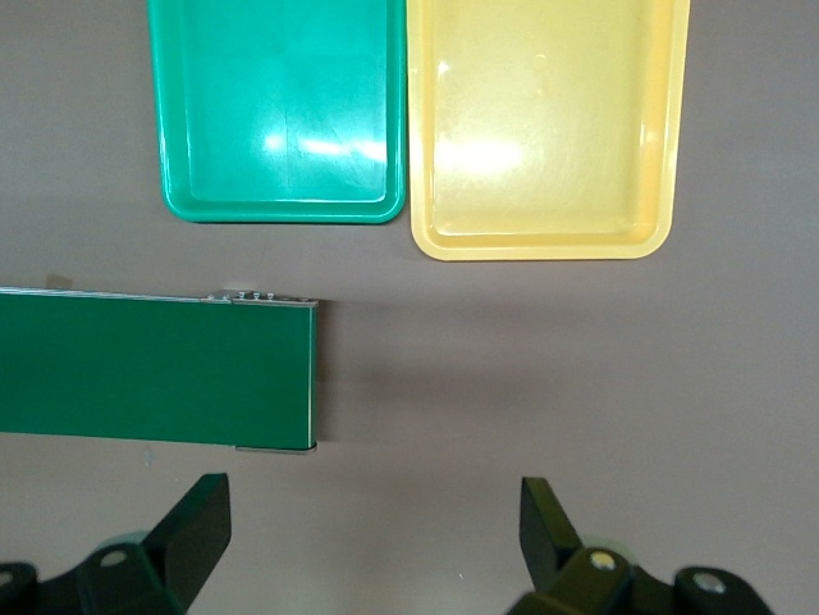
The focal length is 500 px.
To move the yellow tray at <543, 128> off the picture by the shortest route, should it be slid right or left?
right
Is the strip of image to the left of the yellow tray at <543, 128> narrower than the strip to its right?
no
